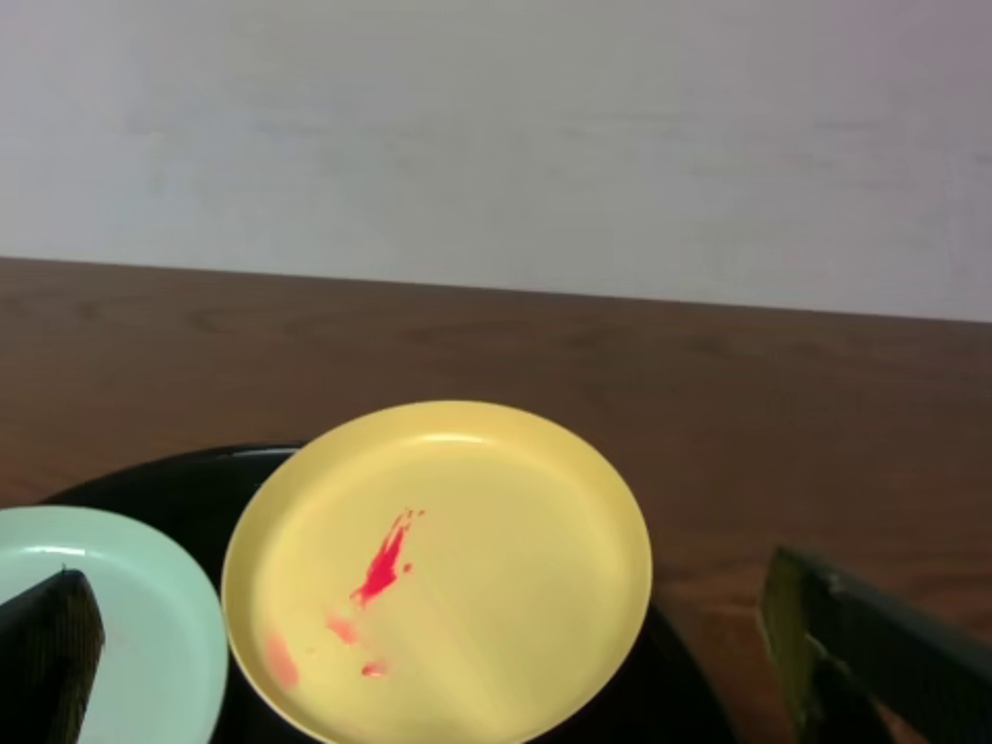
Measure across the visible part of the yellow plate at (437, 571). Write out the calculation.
Real span ≈ 17.9 cm
Edges: (224, 572), (649, 572)
Span in the image = 649 − 224 = 425 px
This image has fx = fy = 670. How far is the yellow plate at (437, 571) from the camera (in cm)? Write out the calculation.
Depth = focal length × real span / span in the image = 670 × 17.9 / 425 = 28.2 cm
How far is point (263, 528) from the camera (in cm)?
31.6
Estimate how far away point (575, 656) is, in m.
0.257
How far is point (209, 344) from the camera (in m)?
0.527
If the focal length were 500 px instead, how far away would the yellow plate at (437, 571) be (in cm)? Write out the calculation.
Depth = focal length × real span / span in the image = 500 × 17.9 / 425 = 21.1 cm
